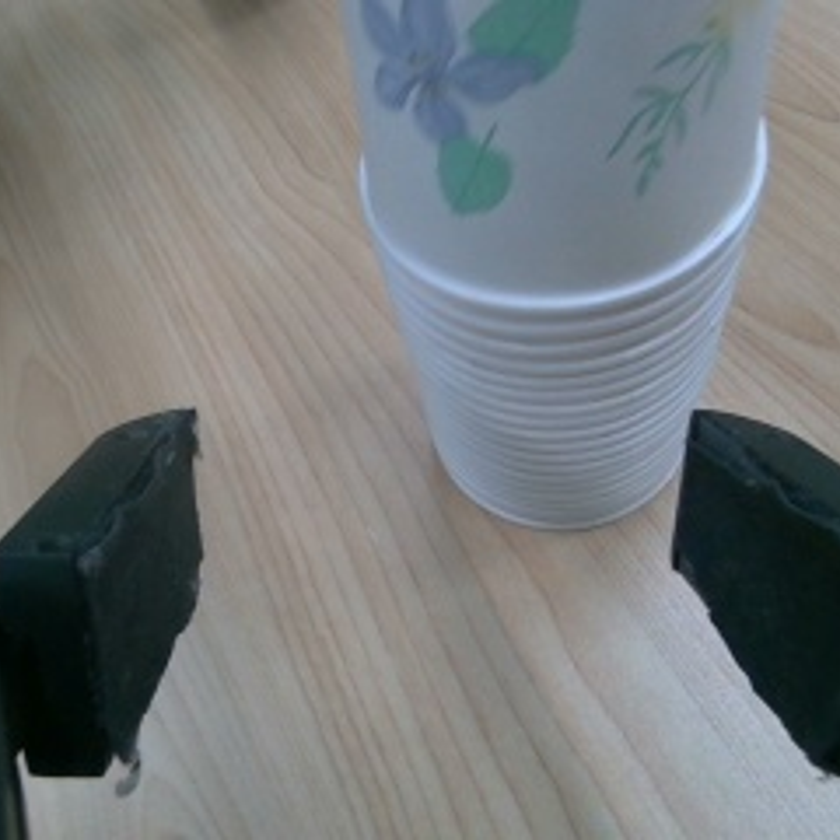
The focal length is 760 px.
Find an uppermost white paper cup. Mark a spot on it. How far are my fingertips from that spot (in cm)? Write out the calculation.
Where the fingertips would meet: pixel (436, 463), depth ≈ 11.2 cm
Uppermost white paper cup: pixel (561, 113), depth ≈ 9.8 cm
Forward = object depth − fingertip depth = 9.8 − 11.2 = -1.4 cm
Right of the fingertips ≈ 1.5 cm
Down from the fingertips ≈ -4.6 cm
Total distance = √(forward² + right² + down²) = √((-1.4)² + 1.5² + (-4.6)²) = 5.0 cm
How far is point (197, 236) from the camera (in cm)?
29.3
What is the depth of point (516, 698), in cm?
18.8
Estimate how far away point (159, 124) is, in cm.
33.3
